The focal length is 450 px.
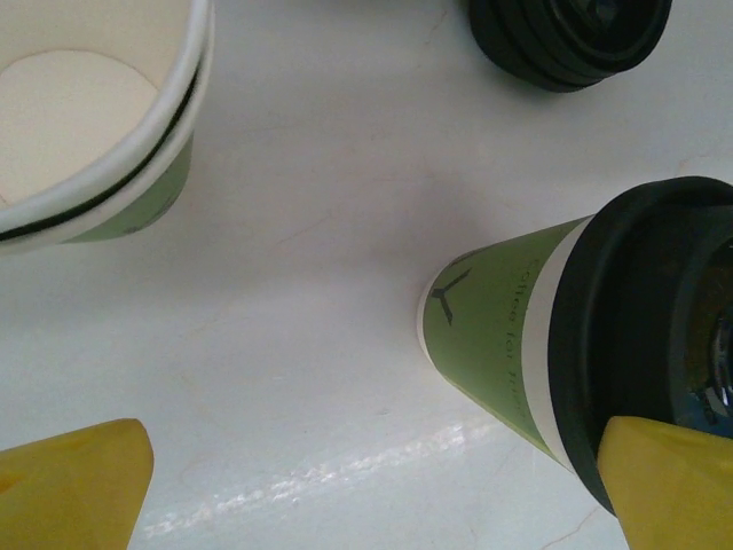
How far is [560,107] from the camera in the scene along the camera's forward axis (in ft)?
0.765

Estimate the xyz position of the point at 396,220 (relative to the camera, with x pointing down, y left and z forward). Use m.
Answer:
(-0.024, -0.013, 0.206)

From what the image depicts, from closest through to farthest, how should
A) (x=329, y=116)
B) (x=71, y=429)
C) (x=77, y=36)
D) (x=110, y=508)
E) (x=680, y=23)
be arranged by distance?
(x=110, y=508) < (x=77, y=36) < (x=71, y=429) < (x=329, y=116) < (x=680, y=23)

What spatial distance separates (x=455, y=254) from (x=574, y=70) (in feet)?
0.309

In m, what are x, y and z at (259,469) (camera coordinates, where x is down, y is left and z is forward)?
(0.081, 0.045, 0.187)

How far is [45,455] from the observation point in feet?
0.246

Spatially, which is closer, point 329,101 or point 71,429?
point 71,429

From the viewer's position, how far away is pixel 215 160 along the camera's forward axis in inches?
7.19

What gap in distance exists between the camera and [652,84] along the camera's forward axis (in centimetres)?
25.2

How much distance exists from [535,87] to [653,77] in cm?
8.2

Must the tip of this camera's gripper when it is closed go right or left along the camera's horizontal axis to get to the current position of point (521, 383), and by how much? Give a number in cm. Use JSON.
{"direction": "right", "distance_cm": 3.8}

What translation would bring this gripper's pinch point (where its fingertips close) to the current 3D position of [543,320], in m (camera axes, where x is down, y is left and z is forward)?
(-0.024, -0.040, 0.013)

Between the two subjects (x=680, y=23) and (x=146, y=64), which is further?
(x=680, y=23)

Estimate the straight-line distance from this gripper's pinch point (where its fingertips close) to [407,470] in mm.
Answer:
127

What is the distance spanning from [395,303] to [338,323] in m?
0.028

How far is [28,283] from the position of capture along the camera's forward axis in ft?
0.534

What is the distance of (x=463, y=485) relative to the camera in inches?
8.47

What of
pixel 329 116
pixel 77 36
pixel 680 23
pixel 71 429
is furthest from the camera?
pixel 680 23

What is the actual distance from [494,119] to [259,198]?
0.121m

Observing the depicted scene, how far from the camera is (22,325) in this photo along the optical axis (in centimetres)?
16.2

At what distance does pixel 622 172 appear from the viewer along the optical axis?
245 mm

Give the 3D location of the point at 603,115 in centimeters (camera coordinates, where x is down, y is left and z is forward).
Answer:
(-8.6, -12.7, 24.1)

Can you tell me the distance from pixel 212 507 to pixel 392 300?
0.113 meters

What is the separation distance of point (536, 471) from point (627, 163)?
17.2cm

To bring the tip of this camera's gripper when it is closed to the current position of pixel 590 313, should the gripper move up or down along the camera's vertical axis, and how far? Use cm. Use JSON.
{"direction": "up", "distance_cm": 2.7}

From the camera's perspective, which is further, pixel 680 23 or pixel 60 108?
pixel 680 23

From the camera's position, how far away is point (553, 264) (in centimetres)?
11.0
